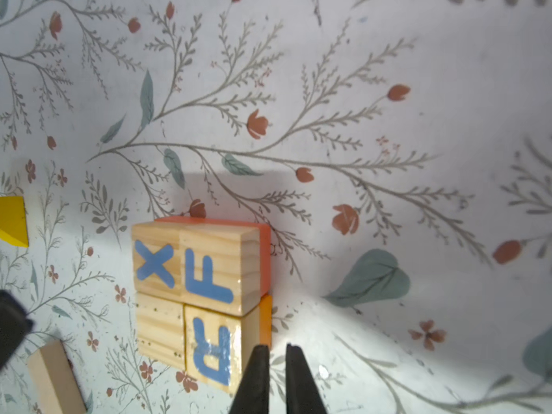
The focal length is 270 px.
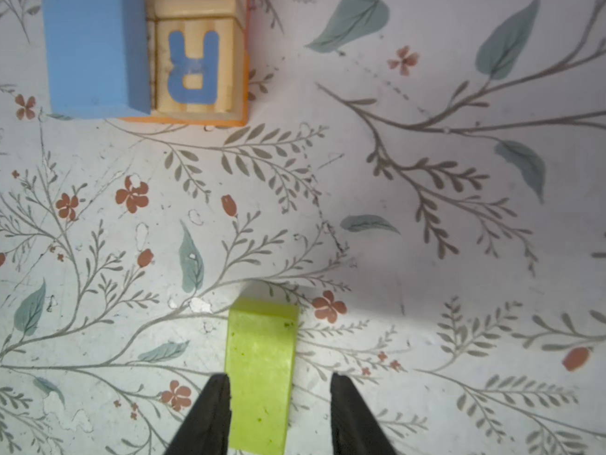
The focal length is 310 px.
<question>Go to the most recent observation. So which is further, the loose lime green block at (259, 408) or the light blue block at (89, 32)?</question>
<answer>I think the loose lime green block.</answer>
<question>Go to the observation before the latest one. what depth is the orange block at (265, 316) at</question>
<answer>11.8 centimetres from the camera.</answer>
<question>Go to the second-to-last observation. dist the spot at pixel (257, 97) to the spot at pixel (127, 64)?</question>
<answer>It comes to 9.1 centimetres.</answer>
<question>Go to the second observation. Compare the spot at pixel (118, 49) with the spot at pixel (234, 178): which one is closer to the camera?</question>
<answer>Going with the spot at pixel (118, 49).</answer>
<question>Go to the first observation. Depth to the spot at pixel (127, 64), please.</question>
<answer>About 15.5 centimetres.</answer>
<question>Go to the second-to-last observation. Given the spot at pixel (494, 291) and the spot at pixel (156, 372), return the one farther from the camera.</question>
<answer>I think the spot at pixel (156, 372).</answer>
